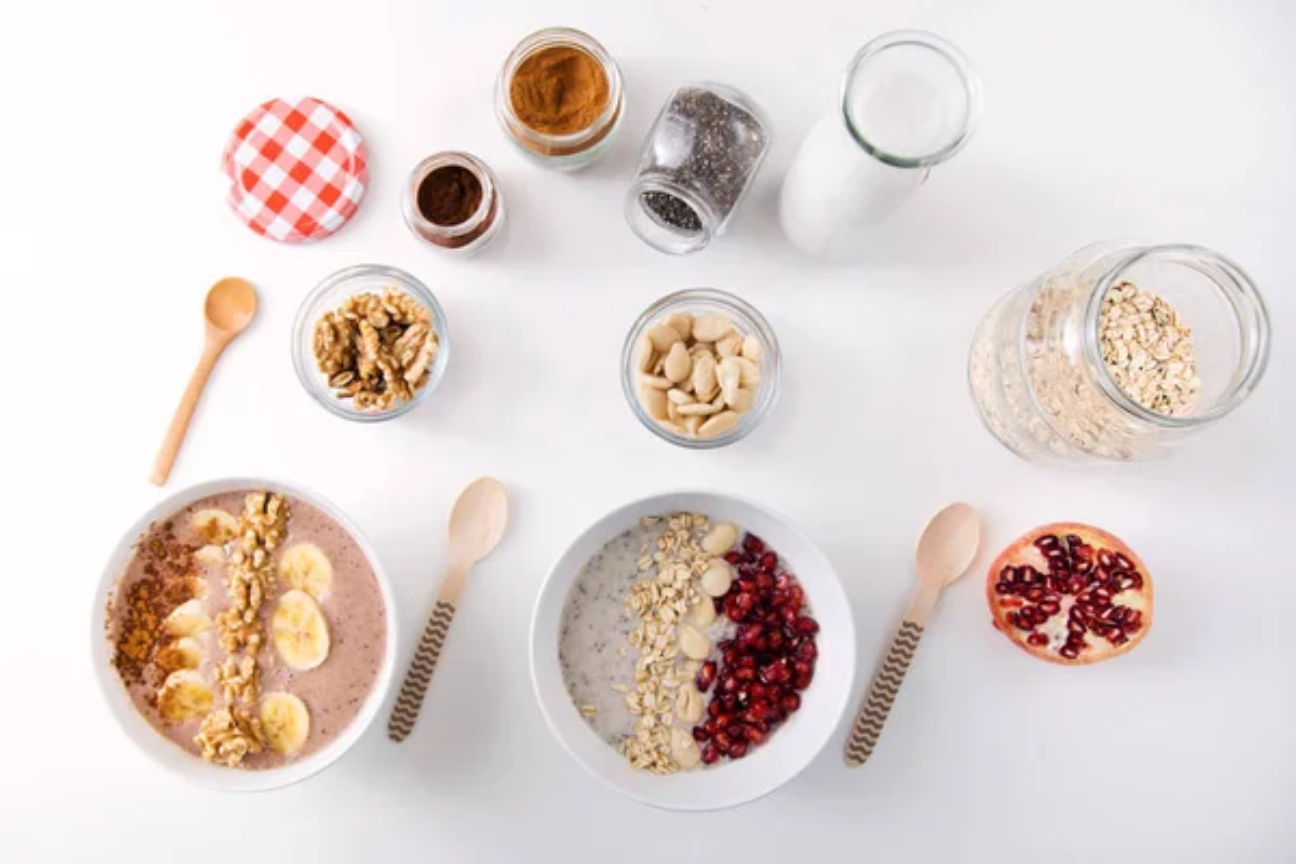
Q1. What's the depth of the glass jar of oats at (1119, 353) in this frame? Answer in centimeters. Tell me briefly.
A1. Its depth is about 76.5cm.

Q2. Tell me the distance between the point at (1068, 664) and the glass bottle of milk at (878, 141). Answer in centimeters. Tell me briefly.
A2. I get 30.5cm.

Q3. Camera-to-glass bottle of milk range? Answer in centimeters. Tell me briefly.
A3. About 73.4cm from the camera.

Q4. does the white oatmeal bowl at (612, 655) sit further than 100cm away from the lens
A4. no

